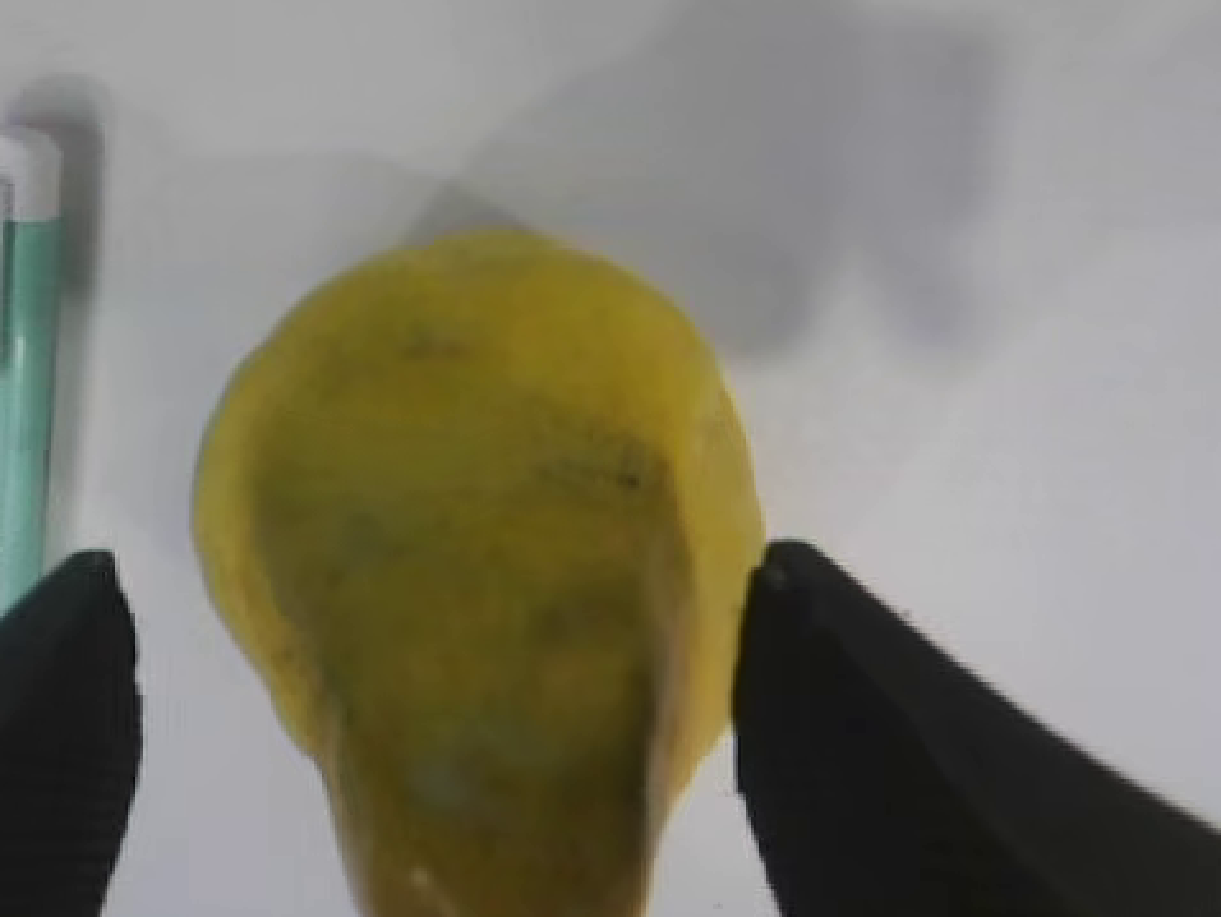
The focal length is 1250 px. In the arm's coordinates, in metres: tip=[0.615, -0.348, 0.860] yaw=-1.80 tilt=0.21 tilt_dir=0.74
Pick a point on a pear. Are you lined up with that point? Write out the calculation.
Pear: pixel (486, 573)
Going straight down, the gripper lands at: (426, 582)
Offset right in the picture ≈ 0.007 m
Offset up in the picture ≈ 0.006 m
Picture right, in the arm's axes = (cos(yaw), sin(yaw)) = (cos(-1.80), sin(-1.80)) = (-0.227, -0.974)
Picture up, in the arm's axes = (-sin(yaw), cos(yaw)) = (0.974, -0.227)
Move = offset right × picture right + offset up × picture up = 0.007 × (-0.227, -0.974) + 0.006 × (0.974, -0.227) = (0.004, -0.008) m
Goal = tip + move = (0.615, -0.348) + (0.004, -0.008) = (0.619, -0.356) m
Distance to move = √(0.004² + (-0.008)²) = 0.009 m
Lined up (within 0.02 m)? 0.009 < 0.02, so yes
